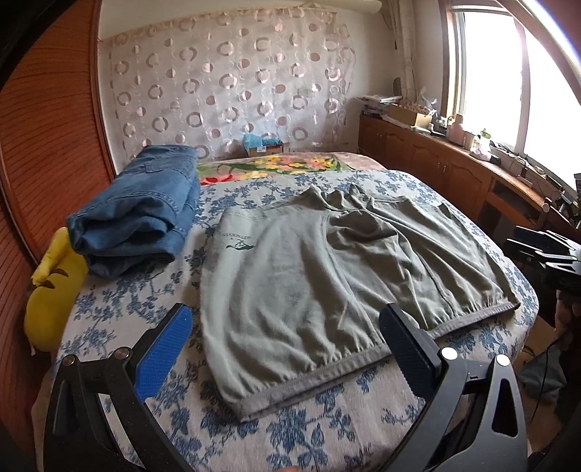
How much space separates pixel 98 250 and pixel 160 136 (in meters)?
1.871

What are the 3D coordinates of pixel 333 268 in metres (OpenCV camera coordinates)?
(0.052, 0.025, 0.233)

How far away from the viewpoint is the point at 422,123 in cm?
129.7

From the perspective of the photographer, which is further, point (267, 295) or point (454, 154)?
point (454, 154)

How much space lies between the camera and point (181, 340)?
9.2 centimetres

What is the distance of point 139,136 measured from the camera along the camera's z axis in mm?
1504

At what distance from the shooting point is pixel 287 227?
11.48 inches

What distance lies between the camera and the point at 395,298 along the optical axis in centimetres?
19.5

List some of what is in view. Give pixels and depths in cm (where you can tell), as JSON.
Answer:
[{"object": "yellow plush toy", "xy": [54, 286]}, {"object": "blue-flowered cover", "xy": [152, 301], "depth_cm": 20.0}]

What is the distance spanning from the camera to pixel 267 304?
201 millimetres

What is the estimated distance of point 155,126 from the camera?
1.498 meters

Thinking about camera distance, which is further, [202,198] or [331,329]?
[202,198]

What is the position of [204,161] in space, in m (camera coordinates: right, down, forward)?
(-0.706, -0.745, 1.810)

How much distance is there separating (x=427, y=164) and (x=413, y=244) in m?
1.441

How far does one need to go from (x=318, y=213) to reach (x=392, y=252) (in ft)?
0.408

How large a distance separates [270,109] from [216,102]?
0.466 metres

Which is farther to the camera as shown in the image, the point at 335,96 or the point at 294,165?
the point at 335,96

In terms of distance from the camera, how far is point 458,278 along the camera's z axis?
0.203 meters
